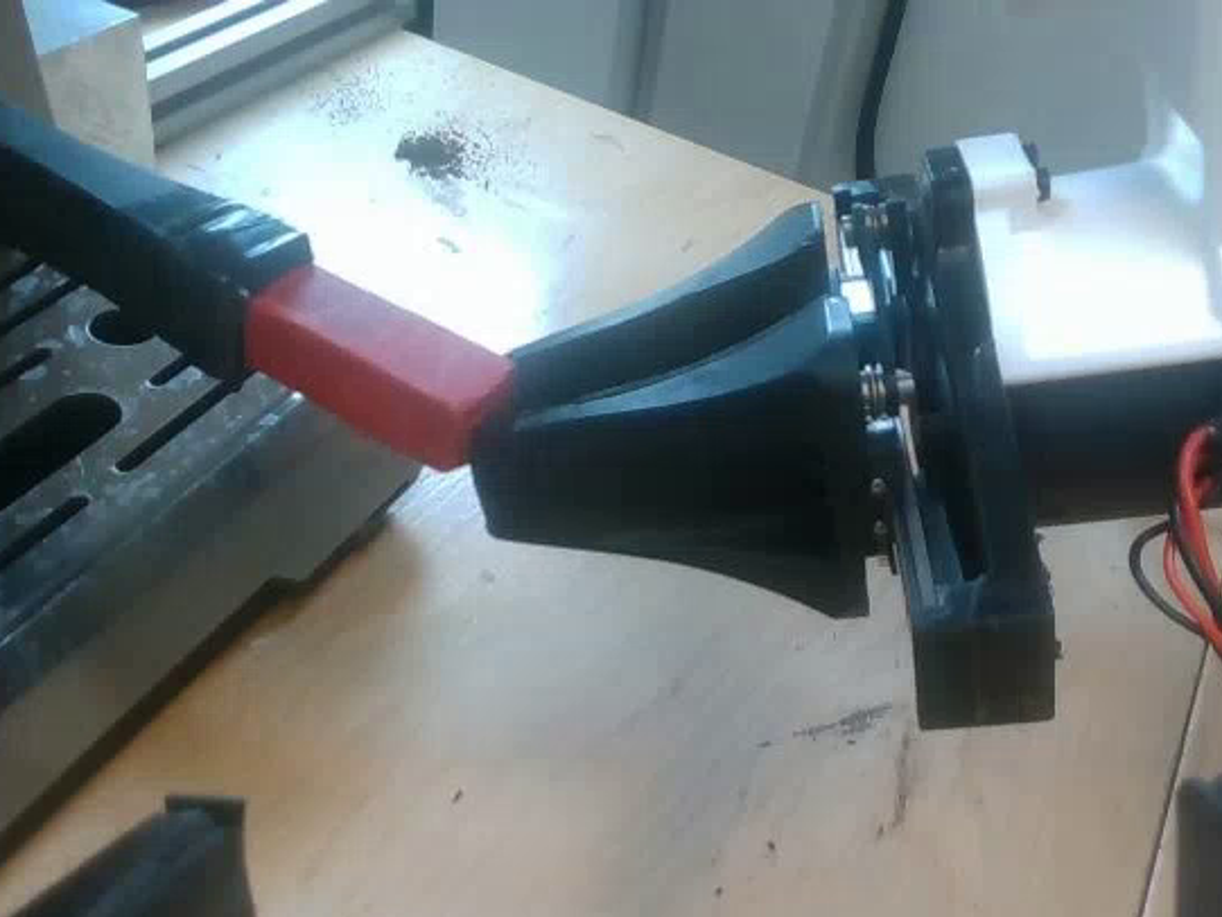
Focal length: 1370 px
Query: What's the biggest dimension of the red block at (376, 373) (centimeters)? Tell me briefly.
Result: That's around 4.9 cm.
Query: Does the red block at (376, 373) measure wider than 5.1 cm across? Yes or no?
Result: no
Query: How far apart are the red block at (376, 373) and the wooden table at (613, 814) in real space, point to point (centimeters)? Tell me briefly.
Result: That's roughly 16.4 cm.
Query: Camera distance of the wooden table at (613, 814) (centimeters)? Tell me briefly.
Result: It's 37.1 cm away.
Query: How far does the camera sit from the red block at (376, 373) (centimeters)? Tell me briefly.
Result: The red block at (376, 373) sits about 24.7 cm away.
